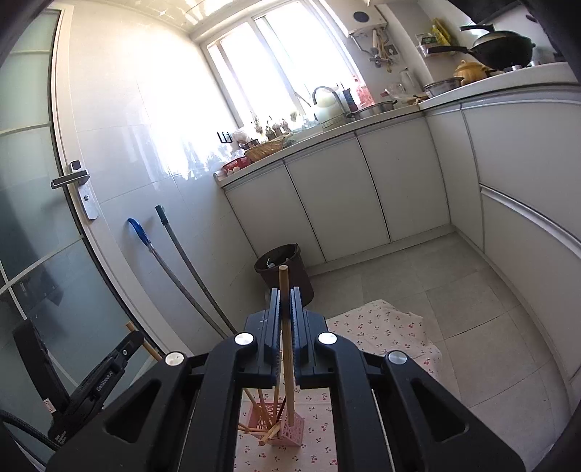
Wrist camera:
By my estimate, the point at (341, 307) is 104.2 centimeters from the camera.
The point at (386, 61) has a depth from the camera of 111.7 centimeters.
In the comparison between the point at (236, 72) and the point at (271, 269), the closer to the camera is the point at (271, 269).
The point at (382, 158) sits 100.8 centimeters from the camera.
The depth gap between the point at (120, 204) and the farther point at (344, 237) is 62.5 centimeters.
